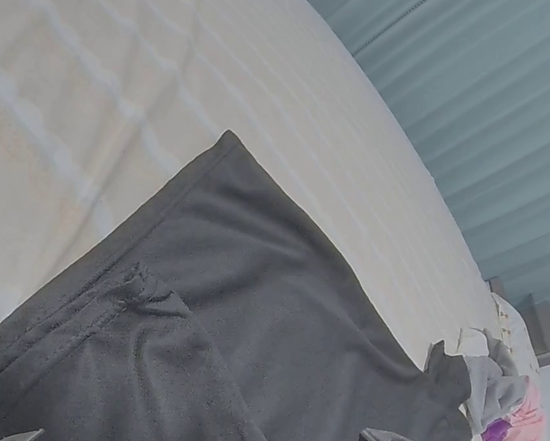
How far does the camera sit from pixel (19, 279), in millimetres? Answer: ~127 mm
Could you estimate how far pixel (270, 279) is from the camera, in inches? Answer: ~10.1 in
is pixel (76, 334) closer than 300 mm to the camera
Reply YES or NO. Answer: YES
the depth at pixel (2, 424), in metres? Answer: ~0.089 m
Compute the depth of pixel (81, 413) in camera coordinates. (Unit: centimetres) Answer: ~11.4 cm
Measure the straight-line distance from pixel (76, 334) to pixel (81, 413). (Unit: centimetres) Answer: ~3.7 cm
